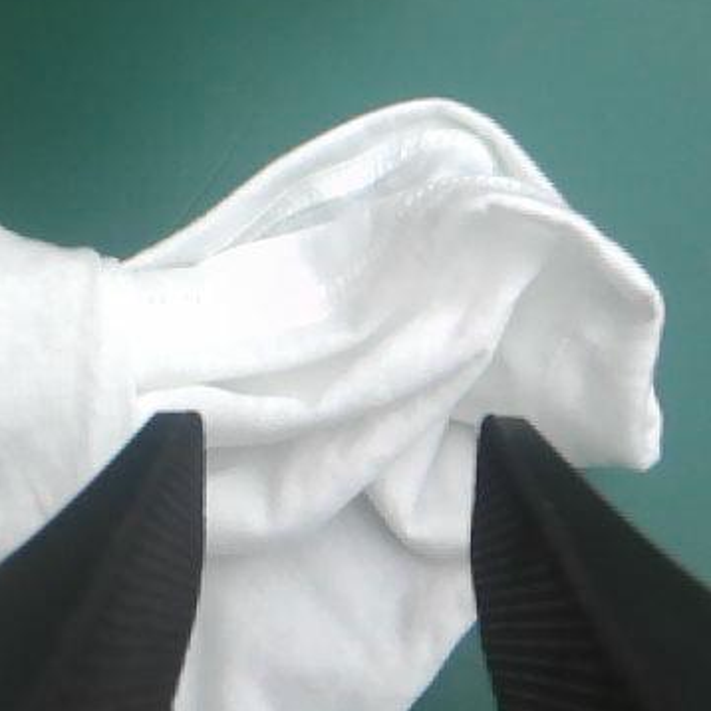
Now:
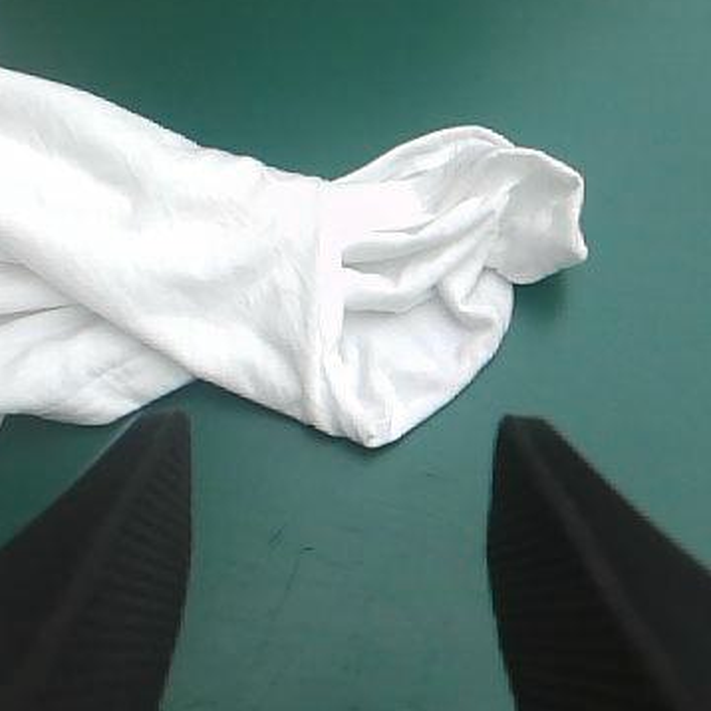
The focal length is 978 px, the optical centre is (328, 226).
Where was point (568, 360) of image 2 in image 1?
hidden
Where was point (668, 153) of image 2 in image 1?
out of view
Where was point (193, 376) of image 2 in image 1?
out of view
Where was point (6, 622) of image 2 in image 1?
on the gripper
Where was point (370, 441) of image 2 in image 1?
out of view
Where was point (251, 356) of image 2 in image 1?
out of view
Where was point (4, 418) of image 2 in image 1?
out of view
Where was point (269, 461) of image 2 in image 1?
out of view
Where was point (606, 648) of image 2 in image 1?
on the gripper
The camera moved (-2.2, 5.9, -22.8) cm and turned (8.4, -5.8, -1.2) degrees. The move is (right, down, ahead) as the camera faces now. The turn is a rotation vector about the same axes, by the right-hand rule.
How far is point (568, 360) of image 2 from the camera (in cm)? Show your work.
Same point in image 1: hidden, so can't triangulate
Estimated depth ≈ 42.5 cm
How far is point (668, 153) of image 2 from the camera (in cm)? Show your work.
Same point in image 1: out of view, so can't triangulate
Estimated depth ≈ 48.0 cm
